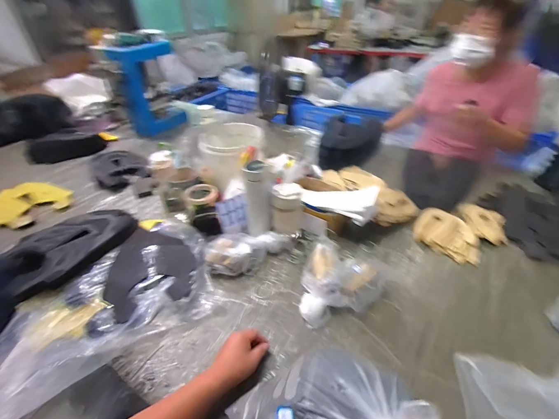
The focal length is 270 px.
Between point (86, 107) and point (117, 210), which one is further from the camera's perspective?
point (86, 107)

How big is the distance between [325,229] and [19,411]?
0.694 metres

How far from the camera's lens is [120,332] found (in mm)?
518

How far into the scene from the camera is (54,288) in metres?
0.632

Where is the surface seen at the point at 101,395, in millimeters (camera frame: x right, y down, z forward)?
(-443, 464, 661)

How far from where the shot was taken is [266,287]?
2.098 feet

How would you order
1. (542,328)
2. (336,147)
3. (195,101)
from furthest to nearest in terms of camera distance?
1. (195,101)
2. (336,147)
3. (542,328)

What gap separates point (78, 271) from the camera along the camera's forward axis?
0.633 m

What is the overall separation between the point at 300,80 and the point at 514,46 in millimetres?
824

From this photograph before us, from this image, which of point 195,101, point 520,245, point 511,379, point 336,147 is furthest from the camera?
point 195,101

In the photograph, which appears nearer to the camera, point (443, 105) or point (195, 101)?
point (443, 105)

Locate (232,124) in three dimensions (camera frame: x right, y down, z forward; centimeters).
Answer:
(-18.4, -33.6, 104.9)

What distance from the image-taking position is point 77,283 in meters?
0.622

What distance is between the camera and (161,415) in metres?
0.391

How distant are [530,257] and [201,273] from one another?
2.762ft

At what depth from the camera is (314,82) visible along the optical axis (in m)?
2.332

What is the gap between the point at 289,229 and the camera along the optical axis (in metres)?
0.772

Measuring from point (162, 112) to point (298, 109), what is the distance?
119.6 cm

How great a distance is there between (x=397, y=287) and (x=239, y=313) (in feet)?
1.206

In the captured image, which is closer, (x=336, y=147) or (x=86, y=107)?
(x=336, y=147)

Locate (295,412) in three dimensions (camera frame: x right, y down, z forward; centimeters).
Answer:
(1.8, 22.3, 29.1)

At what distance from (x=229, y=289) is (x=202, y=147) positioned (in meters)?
0.478

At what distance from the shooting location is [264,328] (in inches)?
22.31
